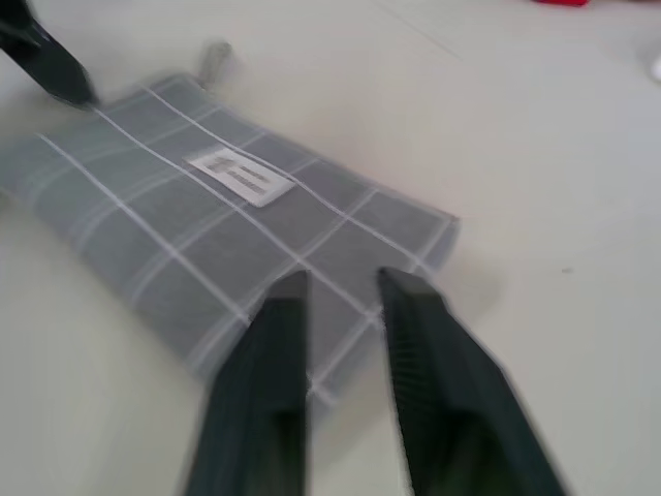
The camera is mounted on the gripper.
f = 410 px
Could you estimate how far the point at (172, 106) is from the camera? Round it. The distance between the lens and the point at (172, 106) is 0.27 m.
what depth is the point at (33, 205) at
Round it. Measured from the camera, the point at (33, 205) is 0.20 m away.
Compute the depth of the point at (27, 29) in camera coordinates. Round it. Seen from the camera, the point at (27, 29) lies at a depth of 0.22 m.
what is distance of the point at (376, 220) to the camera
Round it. Looking through the camera, the point at (376, 220) is about 0.20 m away.
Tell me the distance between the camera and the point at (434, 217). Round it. Measured from the camera, the point at (434, 217) is 0.20 m away.
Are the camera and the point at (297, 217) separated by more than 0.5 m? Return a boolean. False
